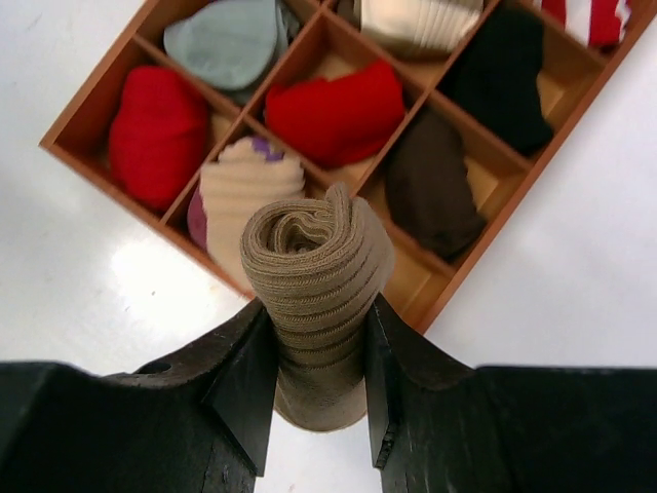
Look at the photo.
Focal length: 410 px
Find the distance between the point at (305,173) and the camera. No need to be exact. Tell me briefly.
Answer:
It's 265 millimetres away.
Depth check: which is nearer the camera, the point at (72,111) or the point at (553,167)? Tell me briefly.
Answer:
Pretty sure it's the point at (72,111).
Estimate the camera's range to the point at (242,294). No need to be exact. Tell me briefly.
Answer:
I'd say 246 millimetres.
Report the depth value at the point at (12,177). No need to be exact. Tell me briefly.
Answer:
Its depth is about 289 millimetres.
Looking at this photo, what's the depth of the point at (292,264)? No need to be exact. Tell me briefly.
Answer:
About 110 millimetres.
depth of the point at (286,44)
No need to be exact. Tell me briefly.
Answer:
I'd say 257 millimetres.
